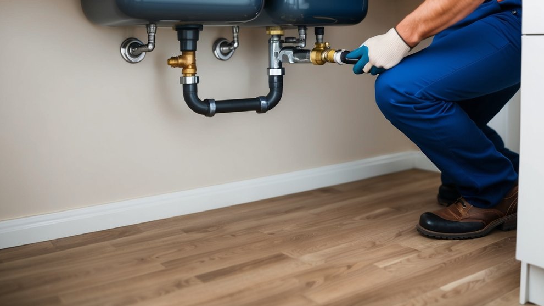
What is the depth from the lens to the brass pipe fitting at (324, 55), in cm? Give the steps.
Edge pixels: (310, 51), (335, 51)
Actual span parallel to the image plane ≈ 7.5 cm
Span in pixels = 335 − 310 = 25 px
Focal length ≈ 560 px
Depth = focal length × actual span / span in pixels = 560 × 7.5 / 25 = 168.0 cm
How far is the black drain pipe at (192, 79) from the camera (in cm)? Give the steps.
Edge pixels: (169, 66), (281, 66)
Actual span parallel to the image plane ≈ 33.2 cm
Span in pixels = 281 − 169 = 112 px
Depth = focal length × actual span / span in pixels = 560 × 33.2 / 112 = 166.0 cm
